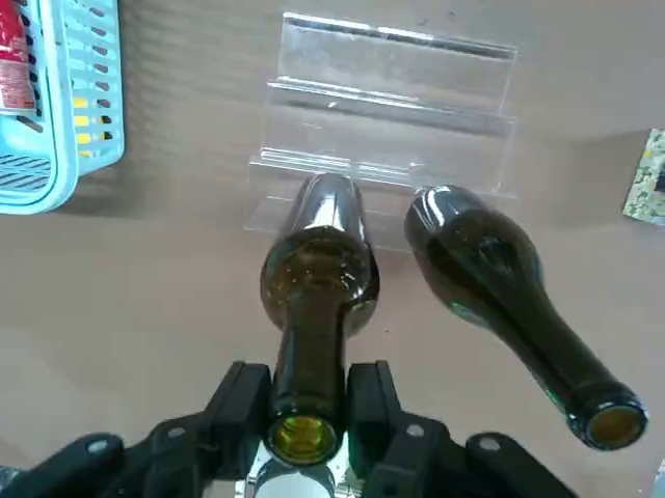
- the spot at <38, 452>/the basket at <91, 78> closer to camera: the basket at <91, 78>
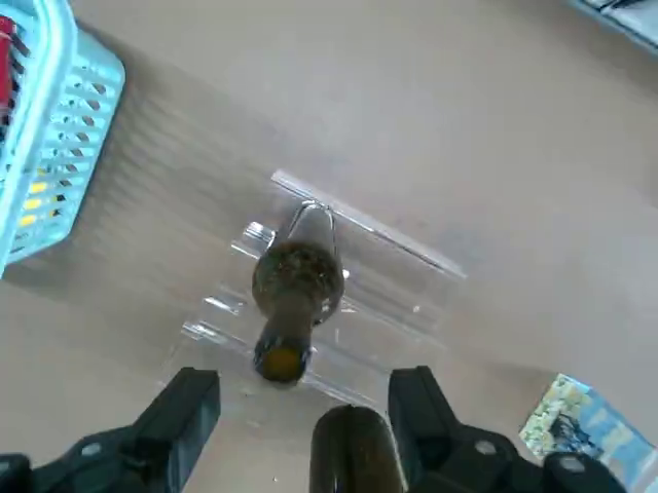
- the spot at <178, 92>/the lower-shelf bottle at <293, 293> closer to camera: the lower-shelf bottle at <293, 293>
